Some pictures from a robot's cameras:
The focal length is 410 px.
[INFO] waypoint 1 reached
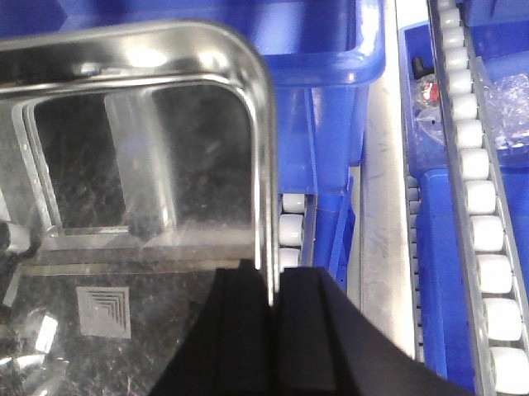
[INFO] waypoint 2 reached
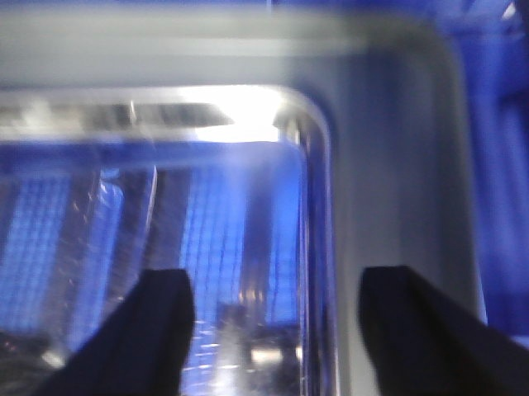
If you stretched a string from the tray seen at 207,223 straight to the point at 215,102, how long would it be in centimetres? 7.6
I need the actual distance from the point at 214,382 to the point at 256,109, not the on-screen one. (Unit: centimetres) 15.8
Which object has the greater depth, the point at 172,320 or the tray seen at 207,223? tray seen at 207,223
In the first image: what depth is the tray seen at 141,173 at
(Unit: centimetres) 18.7
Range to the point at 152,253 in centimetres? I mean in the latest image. 25.6
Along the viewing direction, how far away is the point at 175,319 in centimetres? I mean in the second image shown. 9.4
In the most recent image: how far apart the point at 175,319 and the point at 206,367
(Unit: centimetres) 16.0
